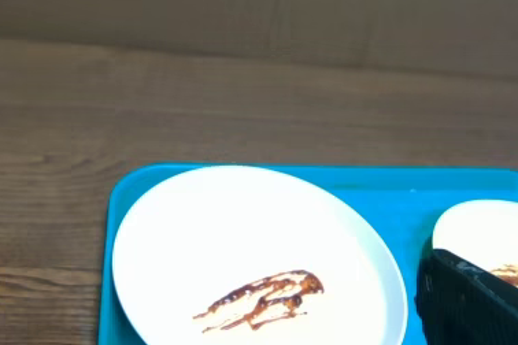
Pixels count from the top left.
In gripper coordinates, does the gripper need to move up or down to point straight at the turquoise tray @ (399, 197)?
Move down.
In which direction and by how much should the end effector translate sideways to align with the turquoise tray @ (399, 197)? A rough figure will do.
Approximately 17 cm right.
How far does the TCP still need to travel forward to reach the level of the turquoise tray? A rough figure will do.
Around 25 cm to go.
